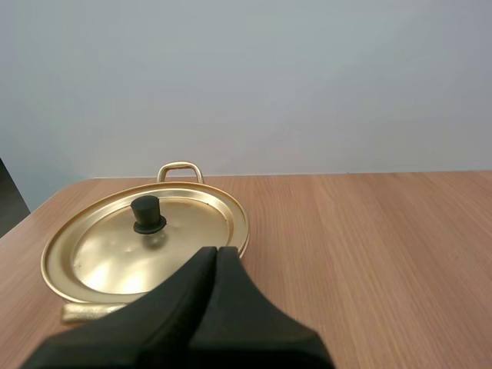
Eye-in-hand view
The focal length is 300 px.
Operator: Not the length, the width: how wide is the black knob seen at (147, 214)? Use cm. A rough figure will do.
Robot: Around 2 cm.
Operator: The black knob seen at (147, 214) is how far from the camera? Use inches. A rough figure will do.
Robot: Around 9 in.
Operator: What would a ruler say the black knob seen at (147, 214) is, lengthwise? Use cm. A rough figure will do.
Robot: Around 3 cm.
